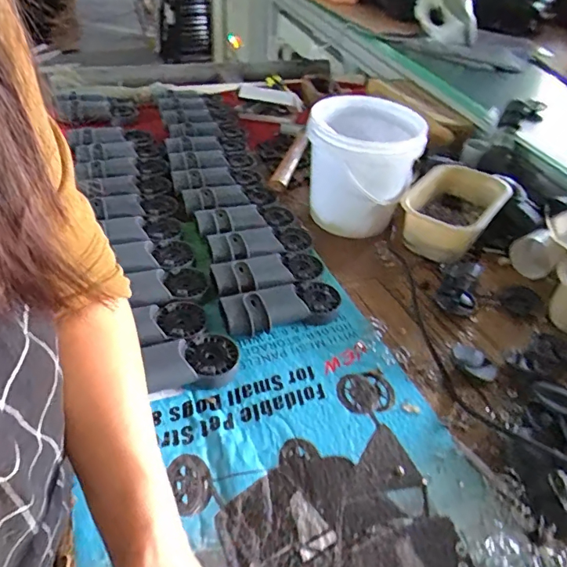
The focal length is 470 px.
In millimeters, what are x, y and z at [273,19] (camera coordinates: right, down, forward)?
(-42, -1143, 2047)

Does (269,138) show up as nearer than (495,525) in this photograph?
No

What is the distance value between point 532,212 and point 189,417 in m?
0.68

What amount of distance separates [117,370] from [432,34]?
1.32 m

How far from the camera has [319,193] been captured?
2.556 ft

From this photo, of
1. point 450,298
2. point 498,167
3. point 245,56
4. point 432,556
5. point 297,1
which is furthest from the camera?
point 245,56

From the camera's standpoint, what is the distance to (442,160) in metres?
0.93

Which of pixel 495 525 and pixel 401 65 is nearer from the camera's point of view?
pixel 495 525

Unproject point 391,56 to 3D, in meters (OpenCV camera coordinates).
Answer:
(0.282, -0.594, 1.237)

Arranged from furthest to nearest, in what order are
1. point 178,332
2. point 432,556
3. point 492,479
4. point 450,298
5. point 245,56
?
point 245,56, point 450,298, point 178,332, point 492,479, point 432,556

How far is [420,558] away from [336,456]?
0.12 meters

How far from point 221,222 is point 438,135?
574 mm

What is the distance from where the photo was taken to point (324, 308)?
0.63 metres

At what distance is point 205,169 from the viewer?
849mm

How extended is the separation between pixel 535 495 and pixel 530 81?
3.748ft

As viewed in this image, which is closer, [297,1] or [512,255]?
[512,255]

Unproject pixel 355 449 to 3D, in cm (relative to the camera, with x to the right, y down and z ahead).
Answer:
(7.7, 17.5, 50.0)

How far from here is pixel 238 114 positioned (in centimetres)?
110.9

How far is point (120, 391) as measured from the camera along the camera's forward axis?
0.30 meters

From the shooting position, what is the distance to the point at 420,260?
760 mm

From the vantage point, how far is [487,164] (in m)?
0.99

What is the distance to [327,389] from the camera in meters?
0.56

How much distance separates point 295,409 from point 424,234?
0.35 meters
